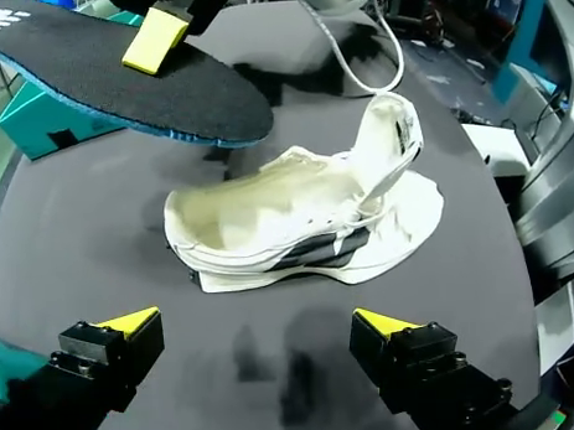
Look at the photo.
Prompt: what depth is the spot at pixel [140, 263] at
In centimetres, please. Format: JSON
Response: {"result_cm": 27.8}

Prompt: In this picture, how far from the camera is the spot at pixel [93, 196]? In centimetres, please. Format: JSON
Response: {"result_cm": 32.4}

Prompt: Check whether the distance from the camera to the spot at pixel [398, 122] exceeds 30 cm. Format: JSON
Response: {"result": false}

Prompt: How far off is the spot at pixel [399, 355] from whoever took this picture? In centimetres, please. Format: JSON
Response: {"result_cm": 7.1}

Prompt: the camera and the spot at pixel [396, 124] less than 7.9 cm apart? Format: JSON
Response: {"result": false}

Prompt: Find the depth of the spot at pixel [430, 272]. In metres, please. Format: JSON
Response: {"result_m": 0.273}

